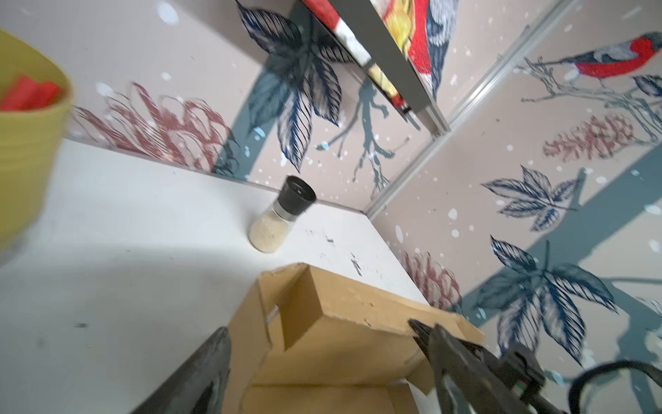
### Tell me the distance from the viewpoint to pixel (124,169).
[a] 13.7 inches
[b] 36.5 inches
[c] 22.4 inches
[d] 8.4 inches
[a] 13.7 inches

### Pixel (253,135) or pixel (256,15), which one's closer?
[a] pixel (253,135)
[b] pixel (256,15)
[b] pixel (256,15)

### Compute the norm of the vector from pixel (174,154) to pixel (256,15).
[a] 6.9 inches
[b] 17.5 inches
[c] 11.0 inches
[c] 11.0 inches

### Give me the direct distance from pixel (287,163) to pixel (253,135).
[a] 10.4 inches
[b] 5.0 inches
[b] 5.0 inches

### Give me the depth of pixel (287,163).
[a] 15.5 inches
[b] 9.8 inches
[c] 6.2 inches
[d] 24.6 inches
[d] 24.6 inches

### What's the distance from my viewpoint to pixel (230,156)?
[a] 90.4 inches
[b] 43.0 inches
[c] 20.5 inches
[d] 189.8 inches
[c] 20.5 inches

